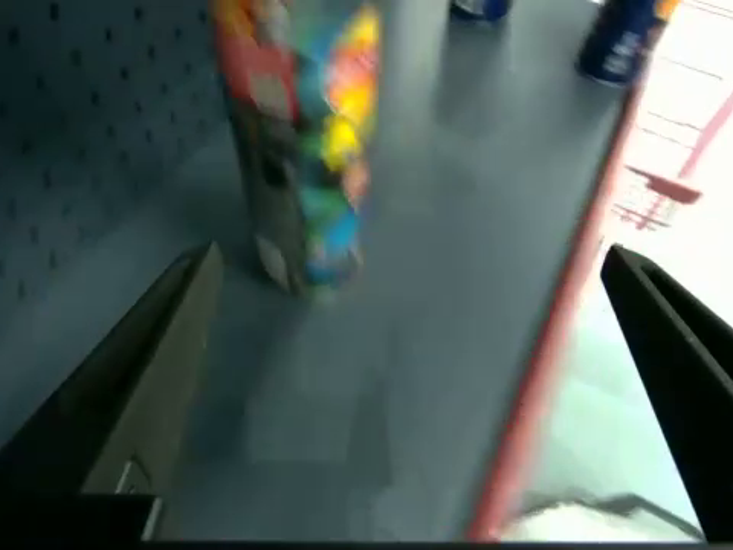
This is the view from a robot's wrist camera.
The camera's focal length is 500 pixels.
distant one of the spot at (518, 135), the spot at (345, 97) ... the spot at (518, 135)
3D dist the spot at (426, 173) to the spot at (345, 97) ... 19.7cm
camera-to-spot at (426, 173) distance ... 40.2cm
